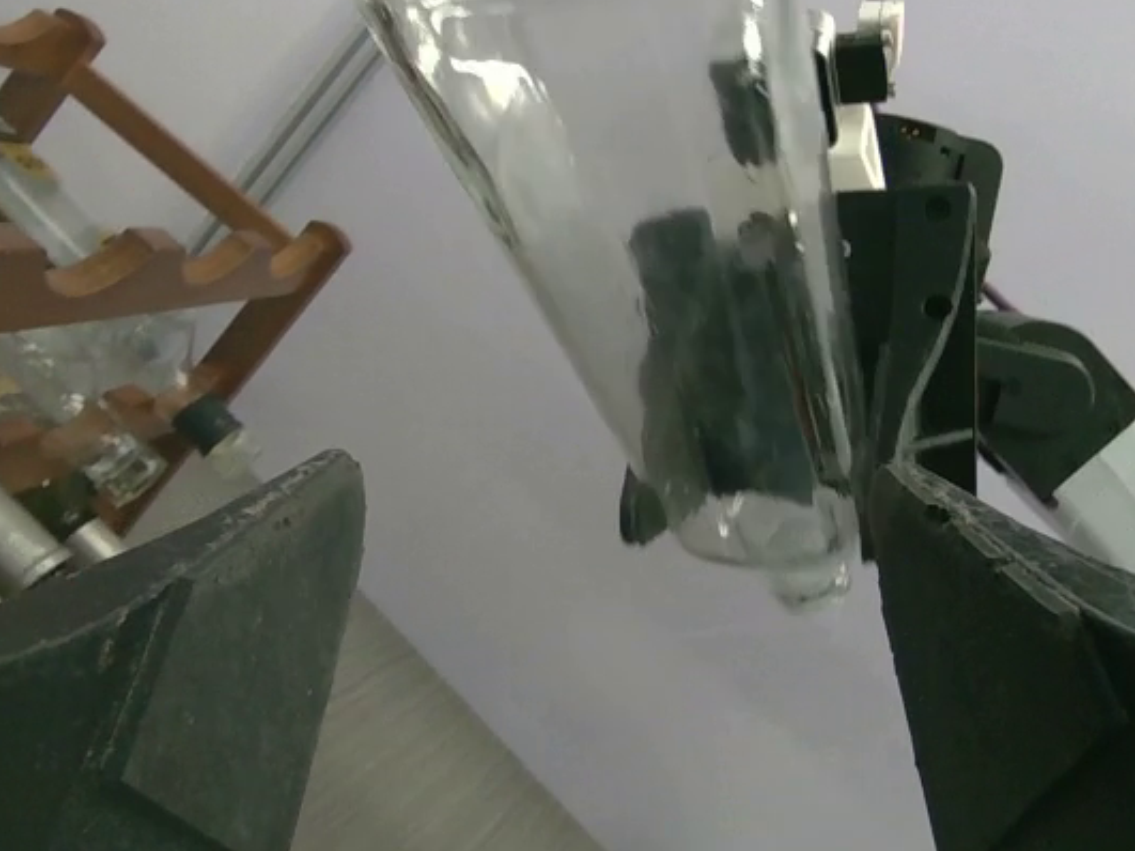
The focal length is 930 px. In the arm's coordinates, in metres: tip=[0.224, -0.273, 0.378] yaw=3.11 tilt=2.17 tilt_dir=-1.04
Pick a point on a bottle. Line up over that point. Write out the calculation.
Bottle: pixel (625, 165)
Spot straight below the gripper: (614, 475)
Offset right in the image ≈ -0.027 m
Offset up in the image ≈ -0.018 m, after correcting for the viewing angle (in raw pixels, the point is above the landing spot)
Image right, in the arm's axes = (cos(yaw), sin(yaw)) = (cos(3.11), sin(3.11)) = (-1.000, 0.032)
Image up, in the arm's axes = (-sin(yaw), cos(yaw)) = (-0.032, -1.000)
Move = offset right × image right + offset up × image up = -0.027 × (-1.000, 0.032) + (-0.018) × (-0.032, -1.000) = (0.028, 0.017) m
Target = tip + move = (0.224, -0.273) + (0.028, 0.017) = (0.252, -0.256) m
Length of the move = √(0.028² + 0.017²) = 0.033 m
Lined up before the move (within 0.02 m)? 0.033 ≥ 0.02, so no
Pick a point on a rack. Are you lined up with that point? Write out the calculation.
Rack: pixel (3, 266)
Spot straight below the gripper: (614, 475)
Offset right in the image ≈ -0.178 m
Offset up in the image ≈ 0.145 m
Image right, in the arm's axes = (cos(yaw), sin(yaw)) = (cos(3.11), sin(3.11)) = (-1.000, 0.032)
Image up, in the arm's axes = (-sin(yaw), cos(yaw)) = (-0.032, -1.000)
Move = offset right × image right + offset up × image up = -0.178 × (-1.000, 0.032) + 0.145 × (-0.032, -1.000) = (0.173, -0.151) m
Target = tip + move = (0.224, -0.273) + (0.173, -0.151) = (0.397, -0.424) m
Length of the move = √(0.173² + (-0.151)²) = 0.230 m
Lined up (within 0.02 m)? 0.230 ≥ 0.02, so no
